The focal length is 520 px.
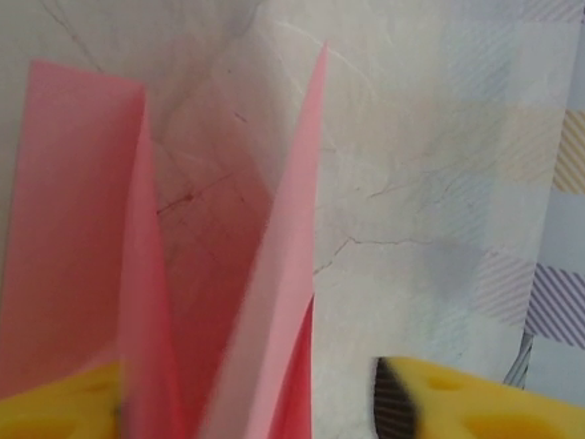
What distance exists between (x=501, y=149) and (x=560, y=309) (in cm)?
36.3

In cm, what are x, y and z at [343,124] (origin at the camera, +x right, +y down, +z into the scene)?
(1.6, -3.0, 16.3)

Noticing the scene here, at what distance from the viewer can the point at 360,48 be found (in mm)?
161

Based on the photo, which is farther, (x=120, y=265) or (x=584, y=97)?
(x=584, y=97)

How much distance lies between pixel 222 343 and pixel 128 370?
56 mm

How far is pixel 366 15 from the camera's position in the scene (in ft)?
0.521

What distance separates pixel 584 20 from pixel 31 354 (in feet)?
1.979

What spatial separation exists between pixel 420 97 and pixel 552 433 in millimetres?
160

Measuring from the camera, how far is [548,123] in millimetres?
437

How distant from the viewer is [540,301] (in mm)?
627

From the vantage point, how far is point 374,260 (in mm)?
206

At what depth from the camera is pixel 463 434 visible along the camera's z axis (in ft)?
0.227

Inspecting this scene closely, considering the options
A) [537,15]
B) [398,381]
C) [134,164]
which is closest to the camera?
[398,381]

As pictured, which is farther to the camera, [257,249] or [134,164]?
[257,249]

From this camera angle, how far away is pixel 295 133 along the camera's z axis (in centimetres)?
14.3

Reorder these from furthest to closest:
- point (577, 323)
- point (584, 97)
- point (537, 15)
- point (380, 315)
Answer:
point (577, 323) → point (584, 97) → point (537, 15) → point (380, 315)

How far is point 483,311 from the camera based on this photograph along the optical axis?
1.277 feet

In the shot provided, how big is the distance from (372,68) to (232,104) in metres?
0.069

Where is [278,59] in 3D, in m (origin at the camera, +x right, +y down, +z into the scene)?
(-0.004, -0.040, 0.129)

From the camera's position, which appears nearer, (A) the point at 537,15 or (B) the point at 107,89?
(B) the point at 107,89

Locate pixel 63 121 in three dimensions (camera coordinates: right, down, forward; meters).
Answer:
(-0.039, -0.017, 0.086)

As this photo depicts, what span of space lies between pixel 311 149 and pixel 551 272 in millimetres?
548

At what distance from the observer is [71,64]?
0.084 metres
